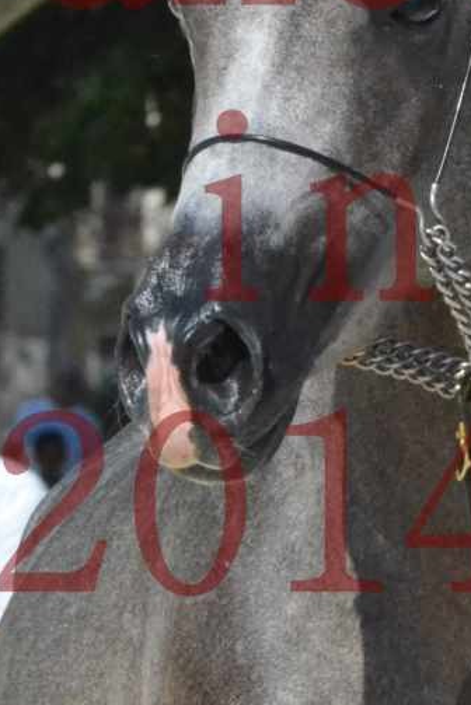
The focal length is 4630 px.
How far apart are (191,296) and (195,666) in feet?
2.89

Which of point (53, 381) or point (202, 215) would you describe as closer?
point (202, 215)

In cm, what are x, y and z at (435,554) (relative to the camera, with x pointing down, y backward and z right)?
(24, -545, 23)

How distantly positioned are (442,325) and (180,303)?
33.1 inches

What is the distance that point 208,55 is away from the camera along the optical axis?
5224 millimetres

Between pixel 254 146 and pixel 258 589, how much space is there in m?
0.69

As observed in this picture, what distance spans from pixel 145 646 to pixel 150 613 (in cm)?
4

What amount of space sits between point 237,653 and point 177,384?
806 mm

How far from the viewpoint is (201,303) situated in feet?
15.3

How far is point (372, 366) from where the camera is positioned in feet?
17.5

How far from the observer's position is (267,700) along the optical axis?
5.32 m

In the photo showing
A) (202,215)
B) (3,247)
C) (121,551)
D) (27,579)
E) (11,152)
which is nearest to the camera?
(202,215)

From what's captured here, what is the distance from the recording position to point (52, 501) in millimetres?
8618

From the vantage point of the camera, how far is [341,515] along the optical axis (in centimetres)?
547

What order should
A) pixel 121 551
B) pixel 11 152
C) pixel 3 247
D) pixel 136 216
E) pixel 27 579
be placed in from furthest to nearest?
pixel 3 247, pixel 136 216, pixel 11 152, pixel 27 579, pixel 121 551

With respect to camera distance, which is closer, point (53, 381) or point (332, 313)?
point (332, 313)

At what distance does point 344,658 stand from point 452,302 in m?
0.43

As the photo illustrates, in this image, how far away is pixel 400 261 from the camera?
521 cm

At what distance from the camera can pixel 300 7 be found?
5.12 m

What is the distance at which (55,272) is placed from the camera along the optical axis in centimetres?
7436

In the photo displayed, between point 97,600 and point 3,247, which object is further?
point 3,247

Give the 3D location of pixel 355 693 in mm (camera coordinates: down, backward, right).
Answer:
(389, -5300, 137)

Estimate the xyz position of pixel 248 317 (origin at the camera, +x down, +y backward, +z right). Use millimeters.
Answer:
(-35, -4689, 13)
